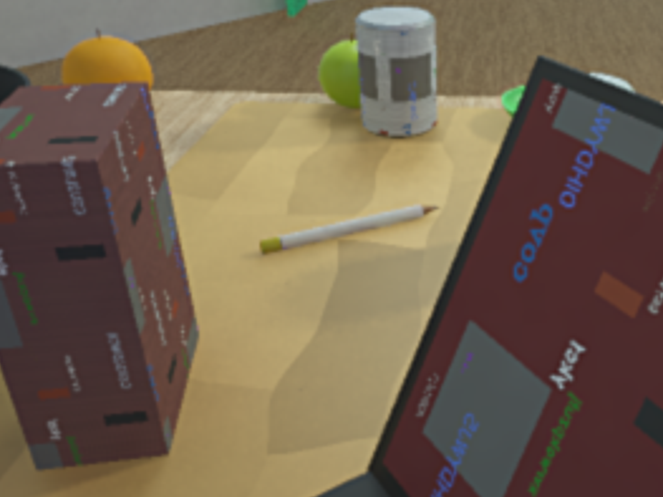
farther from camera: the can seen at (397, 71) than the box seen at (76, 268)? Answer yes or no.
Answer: yes
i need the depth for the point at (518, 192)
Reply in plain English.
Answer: Depth: 325 millimetres.
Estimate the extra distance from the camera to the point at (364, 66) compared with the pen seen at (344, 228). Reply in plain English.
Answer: It's 144 millimetres deeper.
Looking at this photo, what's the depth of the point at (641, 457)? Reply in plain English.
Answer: Depth: 257 millimetres.
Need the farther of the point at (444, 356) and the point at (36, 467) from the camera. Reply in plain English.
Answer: The point at (36, 467), by depth.
